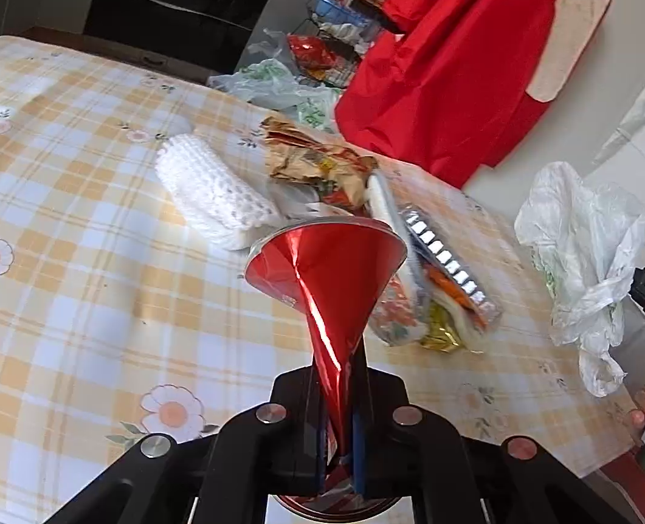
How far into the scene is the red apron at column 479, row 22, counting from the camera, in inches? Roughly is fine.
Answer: 20in
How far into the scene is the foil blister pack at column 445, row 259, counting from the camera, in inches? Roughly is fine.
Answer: 15in
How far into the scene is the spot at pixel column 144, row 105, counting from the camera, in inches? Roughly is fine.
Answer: 16in
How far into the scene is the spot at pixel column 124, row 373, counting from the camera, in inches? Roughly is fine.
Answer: 8in
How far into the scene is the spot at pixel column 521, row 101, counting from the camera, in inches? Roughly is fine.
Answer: 23in
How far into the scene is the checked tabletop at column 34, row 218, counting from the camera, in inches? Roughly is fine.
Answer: 9in
